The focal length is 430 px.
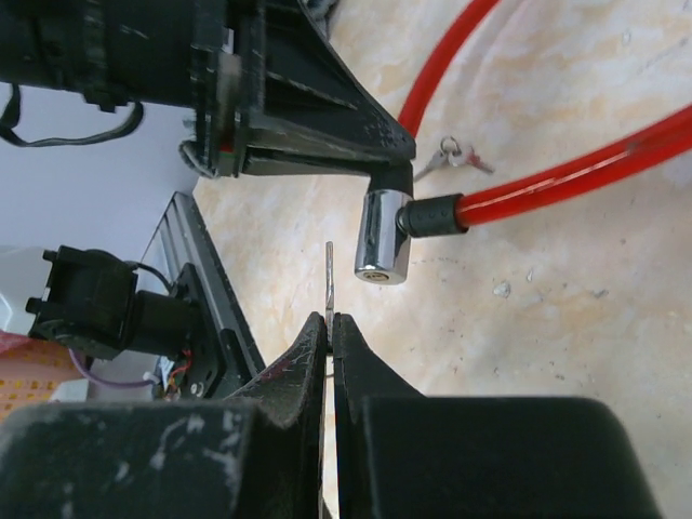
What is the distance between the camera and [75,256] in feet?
1.23

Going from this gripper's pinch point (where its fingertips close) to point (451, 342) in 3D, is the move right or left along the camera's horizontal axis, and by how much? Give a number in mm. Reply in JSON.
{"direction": "right", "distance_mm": 58}

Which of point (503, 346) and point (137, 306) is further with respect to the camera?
point (137, 306)

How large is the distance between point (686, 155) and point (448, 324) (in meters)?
0.12

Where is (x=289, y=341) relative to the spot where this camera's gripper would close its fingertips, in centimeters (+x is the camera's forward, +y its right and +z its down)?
(18.0, -4.0, 4.0)

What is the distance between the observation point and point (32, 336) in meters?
0.36

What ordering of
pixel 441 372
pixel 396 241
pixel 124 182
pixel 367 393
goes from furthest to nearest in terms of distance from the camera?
pixel 124 182 > pixel 441 372 > pixel 396 241 > pixel 367 393

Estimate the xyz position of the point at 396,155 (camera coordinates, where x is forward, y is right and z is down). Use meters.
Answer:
(0.201, 0.024, -0.051)

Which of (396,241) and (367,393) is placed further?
(396,241)

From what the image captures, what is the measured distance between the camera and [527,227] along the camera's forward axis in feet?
0.67

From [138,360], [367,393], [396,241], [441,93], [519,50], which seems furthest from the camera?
[138,360]

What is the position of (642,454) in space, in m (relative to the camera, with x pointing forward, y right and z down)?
(0.146, 0.104, 0.067)

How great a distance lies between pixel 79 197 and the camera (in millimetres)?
630

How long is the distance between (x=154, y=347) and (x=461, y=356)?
32.7cm

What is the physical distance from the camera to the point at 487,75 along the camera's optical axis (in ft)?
0.83

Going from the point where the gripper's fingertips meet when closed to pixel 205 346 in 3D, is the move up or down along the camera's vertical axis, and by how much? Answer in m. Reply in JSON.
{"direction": "down", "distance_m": 0.062}

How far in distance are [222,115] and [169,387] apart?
375mm

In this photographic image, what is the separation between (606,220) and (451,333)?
0.291ft

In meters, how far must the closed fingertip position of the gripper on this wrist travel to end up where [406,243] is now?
0.06

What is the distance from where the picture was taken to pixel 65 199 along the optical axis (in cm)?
62.3

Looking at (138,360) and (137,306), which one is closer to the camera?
(137,306)

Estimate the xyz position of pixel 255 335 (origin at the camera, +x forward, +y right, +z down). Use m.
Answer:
(0.370, -0.079, 0.063)

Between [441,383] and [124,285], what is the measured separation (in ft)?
1.05

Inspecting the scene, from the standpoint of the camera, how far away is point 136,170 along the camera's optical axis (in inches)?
25.37

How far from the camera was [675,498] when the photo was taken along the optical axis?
137 mm

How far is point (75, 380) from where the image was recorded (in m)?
0.74

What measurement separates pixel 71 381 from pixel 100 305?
0.44 m
